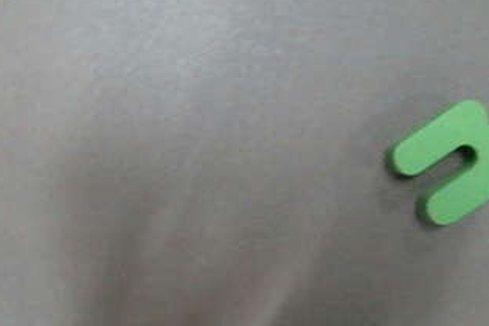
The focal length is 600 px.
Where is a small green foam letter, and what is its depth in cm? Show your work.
Location: (461, 128)
Opposite edges: (427, 123), (481, 204)
Size in pixels = sqrt((481 - 427)**2 + (204 - 123)**2) = 97 px
True size ~ 2.3 cm
Depth = focal length * true size / size in pixels = 600 * 2.3 / 97 = 14.2 cm
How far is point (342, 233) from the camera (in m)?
0.149
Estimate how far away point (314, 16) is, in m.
0.141
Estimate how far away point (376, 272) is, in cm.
15.0
